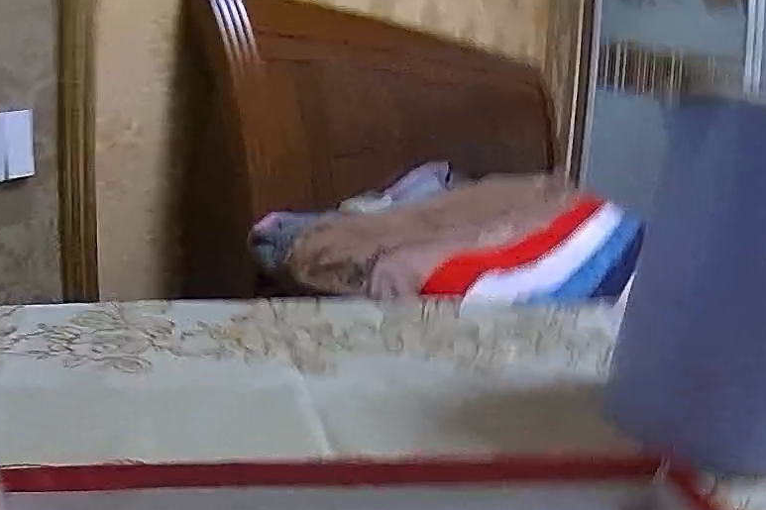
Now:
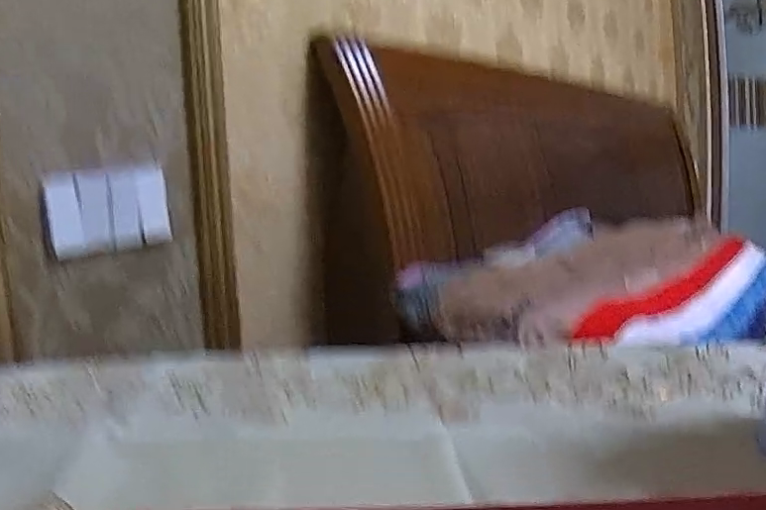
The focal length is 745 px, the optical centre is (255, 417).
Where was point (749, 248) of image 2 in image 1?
[606, 207]
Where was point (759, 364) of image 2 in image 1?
[607, 329]
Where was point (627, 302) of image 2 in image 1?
[481, 256]
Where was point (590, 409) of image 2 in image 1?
[441, 365]
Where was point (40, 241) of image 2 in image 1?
out of view
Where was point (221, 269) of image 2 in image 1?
[82, 211]
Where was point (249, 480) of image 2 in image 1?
[121, 429]
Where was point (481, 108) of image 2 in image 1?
[348, 60]
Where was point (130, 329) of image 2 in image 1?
out of view
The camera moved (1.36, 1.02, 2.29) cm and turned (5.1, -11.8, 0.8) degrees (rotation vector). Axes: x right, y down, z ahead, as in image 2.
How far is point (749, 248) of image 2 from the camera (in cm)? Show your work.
In image 1: (606, 207)
Lens distortion: too large to triangulate
Estimated depth ~ 163.0 cm
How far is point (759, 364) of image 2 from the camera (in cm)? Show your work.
In image 1: (607, 329)
Lens distortion: too large to triangulate
Estimated depth ~ 50.7 cm
